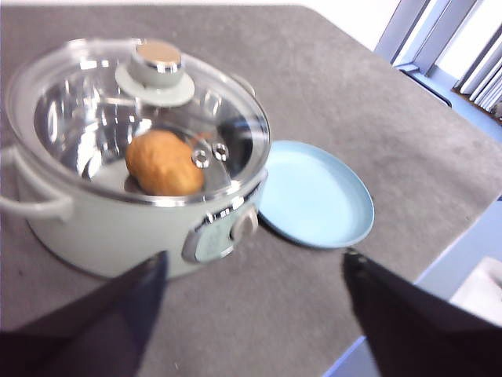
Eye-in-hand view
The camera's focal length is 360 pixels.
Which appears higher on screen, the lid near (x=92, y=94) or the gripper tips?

The lid near (x=92, y=94).

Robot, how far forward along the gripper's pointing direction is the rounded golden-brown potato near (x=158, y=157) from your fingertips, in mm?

Roughly 231 millimeters.

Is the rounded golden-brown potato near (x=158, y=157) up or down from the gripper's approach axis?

Down.

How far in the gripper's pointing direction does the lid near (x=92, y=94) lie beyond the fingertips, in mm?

Roughly 282 millimeters.

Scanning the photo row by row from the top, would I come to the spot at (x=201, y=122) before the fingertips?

Yes.

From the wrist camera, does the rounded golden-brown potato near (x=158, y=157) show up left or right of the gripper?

Left.

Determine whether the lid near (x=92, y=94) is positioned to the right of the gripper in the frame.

No.

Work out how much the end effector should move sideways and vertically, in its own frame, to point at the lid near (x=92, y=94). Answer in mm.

Left: 177 millimeters, up: 32 millimeters.

